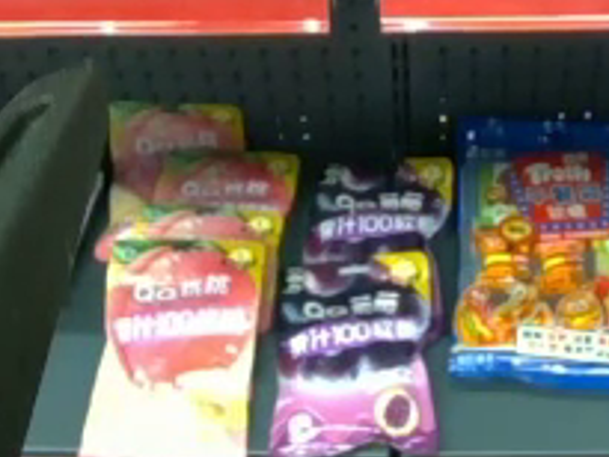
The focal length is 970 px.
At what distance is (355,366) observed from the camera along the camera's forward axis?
672 millimetres

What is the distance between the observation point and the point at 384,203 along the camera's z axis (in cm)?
76.4

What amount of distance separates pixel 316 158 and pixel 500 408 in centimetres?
27.7

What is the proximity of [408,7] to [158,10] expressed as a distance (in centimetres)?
9.1

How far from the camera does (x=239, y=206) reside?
0.775 m

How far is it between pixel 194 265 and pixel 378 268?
134 millimetres

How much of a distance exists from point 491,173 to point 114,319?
0.299 metres

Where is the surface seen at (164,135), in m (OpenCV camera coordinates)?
(-0.115, -0.079, 0.834)

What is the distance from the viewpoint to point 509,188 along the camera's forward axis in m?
0.730

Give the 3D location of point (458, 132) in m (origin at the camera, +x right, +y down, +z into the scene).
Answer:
(0.128, -0.078, 0.779)

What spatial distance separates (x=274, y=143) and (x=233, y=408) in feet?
0.847

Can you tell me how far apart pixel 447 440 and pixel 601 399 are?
108mm

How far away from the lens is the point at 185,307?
0.703 m

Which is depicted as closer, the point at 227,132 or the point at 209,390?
the point at 209,390

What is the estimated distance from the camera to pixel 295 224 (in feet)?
2.551

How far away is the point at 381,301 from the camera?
705mm

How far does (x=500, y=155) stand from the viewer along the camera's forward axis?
0.752 m

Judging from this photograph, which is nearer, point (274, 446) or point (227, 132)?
point (274, 446)

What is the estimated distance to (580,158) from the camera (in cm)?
74.3

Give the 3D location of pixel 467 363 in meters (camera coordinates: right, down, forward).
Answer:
(0.112, 0.091, 0.655)
